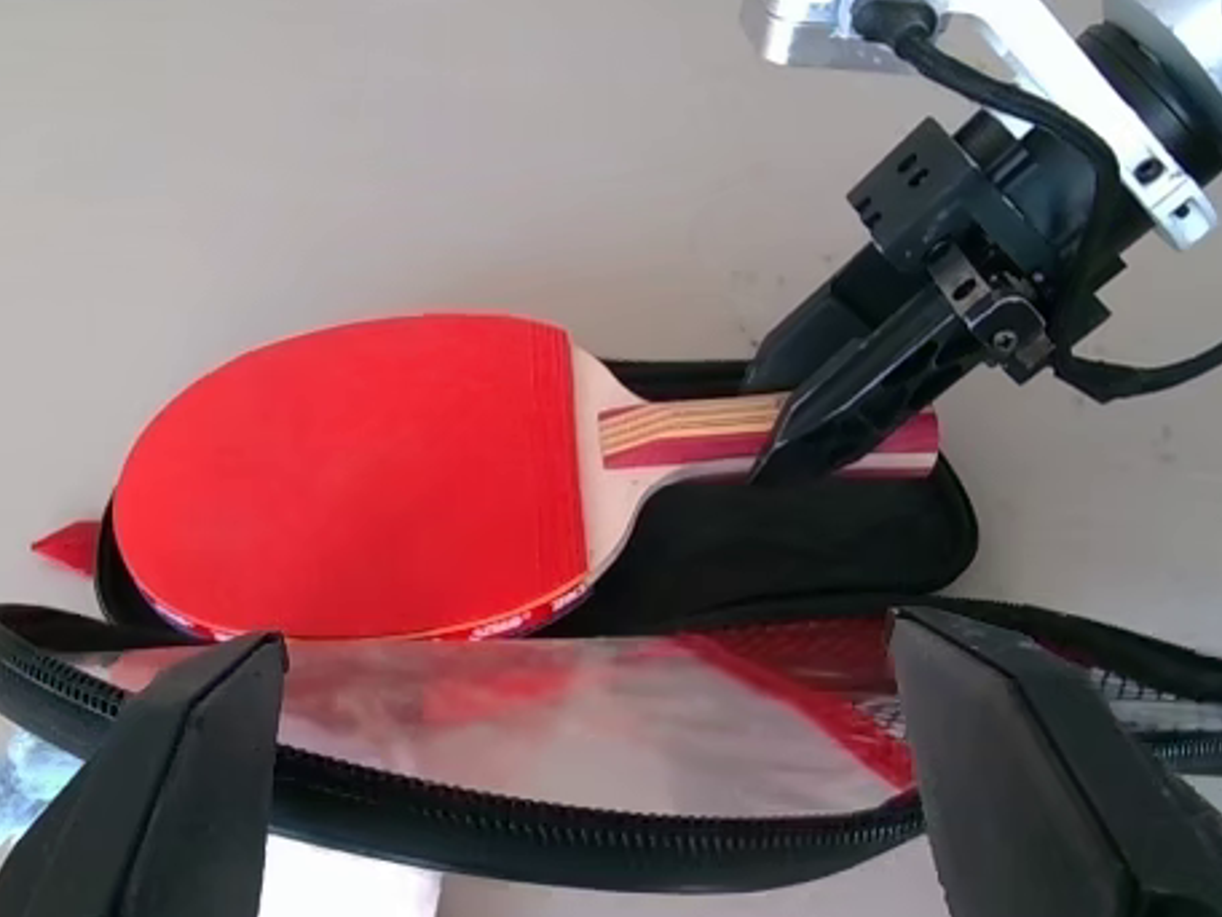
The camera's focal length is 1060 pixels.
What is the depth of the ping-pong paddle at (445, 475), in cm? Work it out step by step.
True size ≈ 19.3 cm
Endpoints: (121, 475), (714, 475)
Apparent size = 714 − 121 = 593 px
Distance from the camera = focal length × true size / apparent size = 1060 × 19.3 / 593 = 34.5 cm
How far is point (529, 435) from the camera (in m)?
0.348
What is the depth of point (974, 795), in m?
0.099
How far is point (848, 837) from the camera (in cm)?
16.3
